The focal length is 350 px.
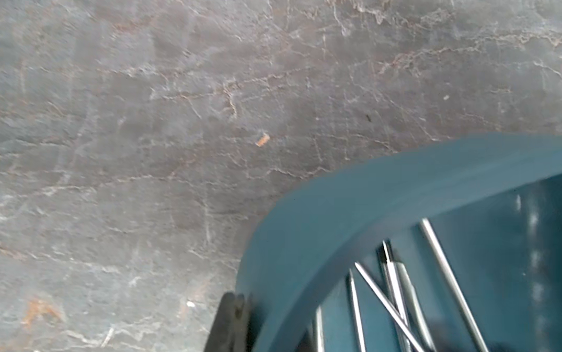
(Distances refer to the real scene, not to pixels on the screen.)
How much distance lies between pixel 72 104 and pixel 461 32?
248mm

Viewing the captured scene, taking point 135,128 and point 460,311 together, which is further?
point 135,128

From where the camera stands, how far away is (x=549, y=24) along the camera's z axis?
0.814ft

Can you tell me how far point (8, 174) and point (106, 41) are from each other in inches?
3.35

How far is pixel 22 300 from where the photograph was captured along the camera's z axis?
17.6 centimetres

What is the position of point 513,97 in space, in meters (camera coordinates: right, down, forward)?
(0.152, -0.050, 0.238)

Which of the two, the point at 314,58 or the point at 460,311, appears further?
the point at 314,58

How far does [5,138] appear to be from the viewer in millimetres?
178

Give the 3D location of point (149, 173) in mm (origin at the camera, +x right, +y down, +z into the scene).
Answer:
(-73, -2, 191)

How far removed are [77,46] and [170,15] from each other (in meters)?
0.056

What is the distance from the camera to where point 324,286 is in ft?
0.242

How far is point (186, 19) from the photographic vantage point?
0.199 metres

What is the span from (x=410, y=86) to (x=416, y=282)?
4.58 inches

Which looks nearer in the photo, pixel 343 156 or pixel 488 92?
pixel 343 156

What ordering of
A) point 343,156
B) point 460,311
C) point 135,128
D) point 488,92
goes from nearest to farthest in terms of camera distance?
point 460,311 → point 135,128 → point 343,156 → point 488,92

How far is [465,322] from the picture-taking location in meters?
0.171

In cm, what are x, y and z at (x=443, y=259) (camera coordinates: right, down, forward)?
(6.8, 3.1, 16.2)

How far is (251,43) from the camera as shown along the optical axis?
0.206 m

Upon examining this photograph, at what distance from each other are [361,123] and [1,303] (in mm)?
212

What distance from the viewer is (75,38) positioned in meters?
0.187

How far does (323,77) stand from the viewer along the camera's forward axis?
0.214 metres

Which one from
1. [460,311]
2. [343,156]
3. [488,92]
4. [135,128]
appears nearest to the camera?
[460,311]

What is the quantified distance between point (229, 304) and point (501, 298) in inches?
5.40
